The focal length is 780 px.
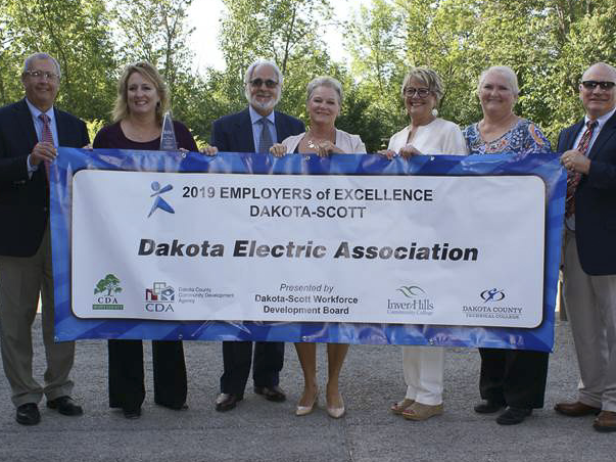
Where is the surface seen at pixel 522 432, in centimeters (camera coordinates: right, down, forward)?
(135, 127, 484)

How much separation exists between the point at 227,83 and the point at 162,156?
37557 mm

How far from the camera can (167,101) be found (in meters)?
5.36

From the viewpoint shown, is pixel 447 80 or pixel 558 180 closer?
pixel 558 180

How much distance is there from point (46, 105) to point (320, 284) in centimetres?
223

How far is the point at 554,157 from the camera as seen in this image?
4741 mm

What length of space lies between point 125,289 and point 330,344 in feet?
4.67

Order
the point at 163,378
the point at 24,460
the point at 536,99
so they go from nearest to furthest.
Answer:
1. the point at 24,460
2. the point at 163,378
3. the point at 536,99

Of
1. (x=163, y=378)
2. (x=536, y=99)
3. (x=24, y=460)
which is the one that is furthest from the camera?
(x=536, y=99)

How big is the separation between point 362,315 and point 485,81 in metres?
1.70

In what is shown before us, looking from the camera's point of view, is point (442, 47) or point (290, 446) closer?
point (290, 446)

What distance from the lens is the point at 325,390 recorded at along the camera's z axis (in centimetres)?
591

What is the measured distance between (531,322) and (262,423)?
185cm

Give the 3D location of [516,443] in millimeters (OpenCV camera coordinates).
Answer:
(1257, 1278, 4653)

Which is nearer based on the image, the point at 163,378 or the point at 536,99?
the point at 163,378

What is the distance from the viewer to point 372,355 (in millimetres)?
7031

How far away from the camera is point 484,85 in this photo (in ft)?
16.3

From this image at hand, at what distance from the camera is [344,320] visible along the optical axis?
493 centimetres

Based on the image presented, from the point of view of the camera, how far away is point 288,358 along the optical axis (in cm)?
697

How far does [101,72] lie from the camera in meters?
29.7

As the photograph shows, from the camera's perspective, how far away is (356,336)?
494 centimetres

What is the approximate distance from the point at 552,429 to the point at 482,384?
60 centimetres

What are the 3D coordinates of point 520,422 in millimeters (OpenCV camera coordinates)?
(1383, 1246, 5021)
